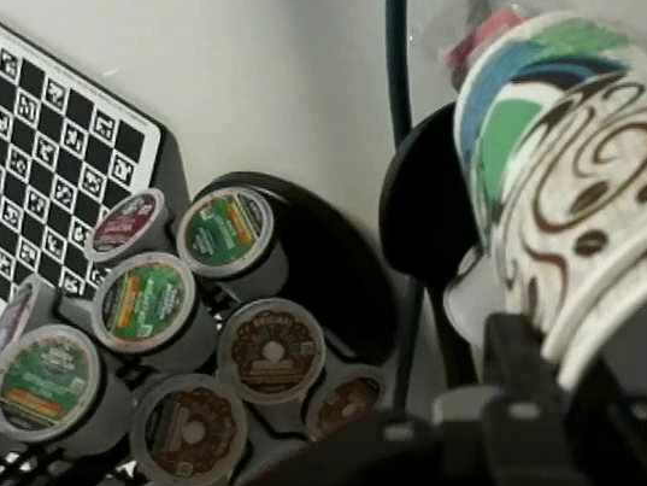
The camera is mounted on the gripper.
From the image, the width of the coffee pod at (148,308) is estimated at 5.8 cm.
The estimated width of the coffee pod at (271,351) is 4.9 cm.
